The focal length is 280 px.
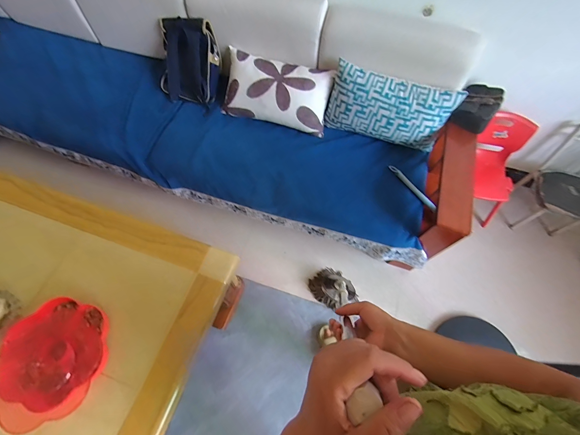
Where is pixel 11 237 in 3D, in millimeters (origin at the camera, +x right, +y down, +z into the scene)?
(-947, 69, 944)

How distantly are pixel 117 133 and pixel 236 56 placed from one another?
62.9cm

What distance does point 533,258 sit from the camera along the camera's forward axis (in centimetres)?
159.0

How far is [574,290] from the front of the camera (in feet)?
4.920

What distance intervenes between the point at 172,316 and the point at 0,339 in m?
0.455

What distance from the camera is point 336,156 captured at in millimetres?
1189

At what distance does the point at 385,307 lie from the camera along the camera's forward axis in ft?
4.282

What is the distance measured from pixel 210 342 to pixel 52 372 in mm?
578

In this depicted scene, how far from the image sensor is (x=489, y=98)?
3.620 feet

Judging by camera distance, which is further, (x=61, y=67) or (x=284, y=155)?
(x=61, y=67)

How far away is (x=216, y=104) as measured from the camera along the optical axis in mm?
1321

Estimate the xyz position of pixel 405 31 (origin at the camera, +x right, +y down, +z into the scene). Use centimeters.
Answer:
(45.2, -73.2, 109.5)

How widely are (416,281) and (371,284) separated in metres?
0.237

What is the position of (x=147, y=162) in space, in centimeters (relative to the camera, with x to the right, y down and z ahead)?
(-62.7, -23.9, 122.0)

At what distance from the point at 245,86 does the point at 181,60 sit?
0.342 m

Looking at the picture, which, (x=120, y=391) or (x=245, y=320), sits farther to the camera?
(x=245, y=320)

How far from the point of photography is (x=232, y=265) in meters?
0.924

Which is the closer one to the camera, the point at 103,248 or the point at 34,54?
the point at 103,248

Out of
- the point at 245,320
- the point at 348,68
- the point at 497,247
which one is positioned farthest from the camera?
the point at 497,247

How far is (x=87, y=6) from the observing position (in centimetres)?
133.7

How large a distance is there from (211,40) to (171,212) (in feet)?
2.729

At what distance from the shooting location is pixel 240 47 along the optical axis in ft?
4.183

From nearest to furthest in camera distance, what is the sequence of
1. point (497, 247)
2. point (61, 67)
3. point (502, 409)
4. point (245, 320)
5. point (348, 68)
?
point (502, 409) < point (348, 68) < point (245, 320) < point (61, 67) < point (497, 247)
